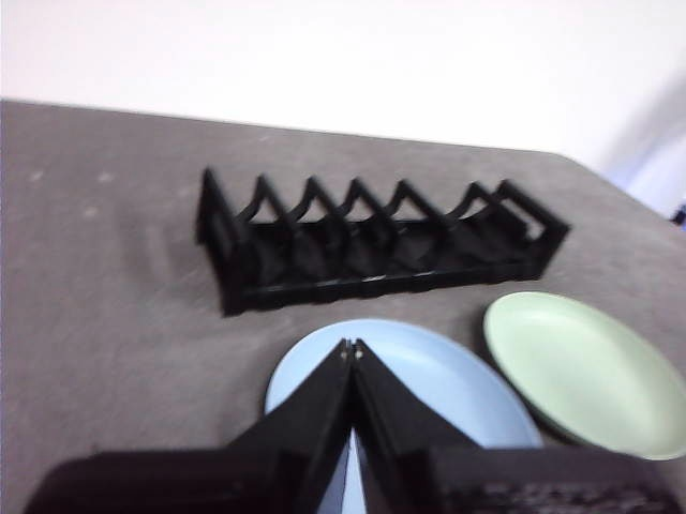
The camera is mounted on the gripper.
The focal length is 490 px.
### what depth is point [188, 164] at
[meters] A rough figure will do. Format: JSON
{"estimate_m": 0.61}

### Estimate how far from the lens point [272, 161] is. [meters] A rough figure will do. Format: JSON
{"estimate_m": 0.68}

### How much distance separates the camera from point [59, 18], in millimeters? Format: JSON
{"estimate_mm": 589}

